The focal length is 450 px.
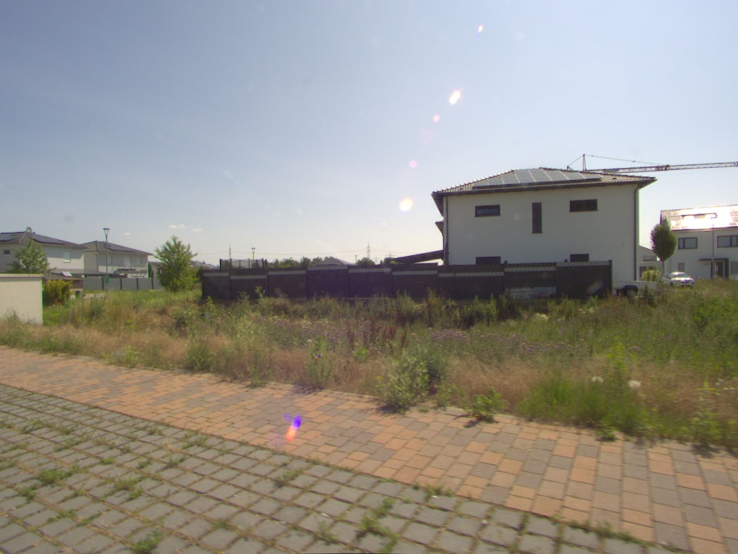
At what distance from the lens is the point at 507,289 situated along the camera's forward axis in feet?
79.0

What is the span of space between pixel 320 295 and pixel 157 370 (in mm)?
19400

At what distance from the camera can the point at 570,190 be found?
26.7 metres

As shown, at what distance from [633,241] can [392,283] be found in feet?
44.6

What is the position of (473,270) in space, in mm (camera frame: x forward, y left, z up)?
(24376, -5542, 339)

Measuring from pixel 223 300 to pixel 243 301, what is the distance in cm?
181

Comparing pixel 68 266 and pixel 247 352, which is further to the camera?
pixel 68 266

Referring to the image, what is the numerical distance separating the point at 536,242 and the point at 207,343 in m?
23.3

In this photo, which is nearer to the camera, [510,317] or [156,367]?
[156,367]

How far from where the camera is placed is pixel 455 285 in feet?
80.7

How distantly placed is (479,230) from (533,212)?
10.3 ft

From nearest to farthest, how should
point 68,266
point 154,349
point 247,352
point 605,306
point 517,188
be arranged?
point 247,352, point 154,349, point 605,306, point 517,188, point 68,266

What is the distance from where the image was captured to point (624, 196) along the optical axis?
2614 centimetres

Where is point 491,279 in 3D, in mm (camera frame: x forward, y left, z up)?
(24222, -6456, -122)

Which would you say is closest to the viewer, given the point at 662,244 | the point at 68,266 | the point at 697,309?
the point at 697,309

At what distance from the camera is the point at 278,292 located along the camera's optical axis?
26842 millimetres

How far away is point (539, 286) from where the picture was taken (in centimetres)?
2372

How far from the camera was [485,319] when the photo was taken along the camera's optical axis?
21.8 meters

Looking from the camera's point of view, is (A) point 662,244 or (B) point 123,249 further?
(B) point 123,249

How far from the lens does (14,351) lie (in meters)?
8.96

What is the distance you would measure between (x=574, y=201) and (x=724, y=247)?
39.0 metres

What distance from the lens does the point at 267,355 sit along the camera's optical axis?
6.92 m

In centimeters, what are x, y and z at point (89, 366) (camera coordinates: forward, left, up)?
(739, 472, -144)
